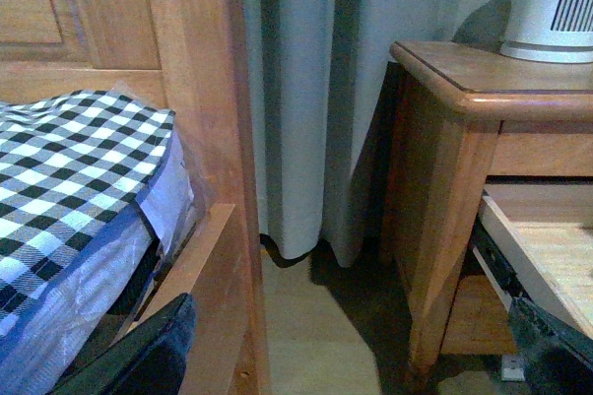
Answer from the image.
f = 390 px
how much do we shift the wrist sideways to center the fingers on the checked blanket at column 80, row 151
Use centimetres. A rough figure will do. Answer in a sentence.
My estimate is 17 cm to the left.
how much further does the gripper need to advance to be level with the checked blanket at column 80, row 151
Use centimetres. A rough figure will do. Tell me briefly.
About 17 cm, forward only.
